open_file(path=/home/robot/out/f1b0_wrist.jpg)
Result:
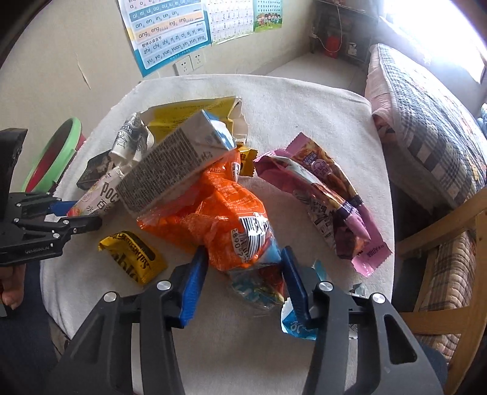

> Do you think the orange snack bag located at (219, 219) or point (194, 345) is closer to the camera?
the orange snack bag located at (219, 219)
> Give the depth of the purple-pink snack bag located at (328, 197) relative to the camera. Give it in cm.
12.8cm
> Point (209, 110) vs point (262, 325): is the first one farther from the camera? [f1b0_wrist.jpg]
yes
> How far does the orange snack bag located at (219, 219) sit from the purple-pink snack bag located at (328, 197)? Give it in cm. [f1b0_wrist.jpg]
8.1cm
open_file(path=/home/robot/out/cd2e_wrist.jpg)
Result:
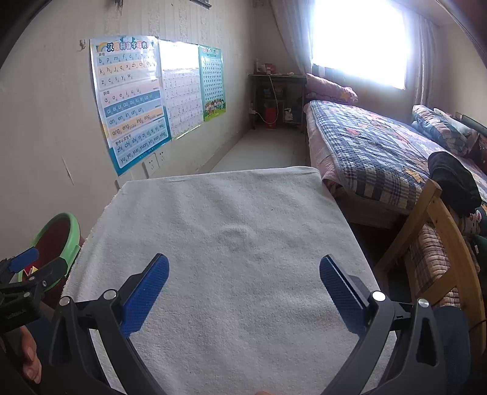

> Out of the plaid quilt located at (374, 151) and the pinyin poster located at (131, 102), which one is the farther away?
the pinyin poster
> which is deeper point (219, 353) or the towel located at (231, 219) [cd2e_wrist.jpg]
the towel located at (231, 219)
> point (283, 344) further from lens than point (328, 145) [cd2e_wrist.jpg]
no
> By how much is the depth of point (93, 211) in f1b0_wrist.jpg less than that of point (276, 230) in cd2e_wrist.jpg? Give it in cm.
15.8cm
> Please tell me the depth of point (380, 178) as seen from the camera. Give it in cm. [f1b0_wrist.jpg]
20.1cm
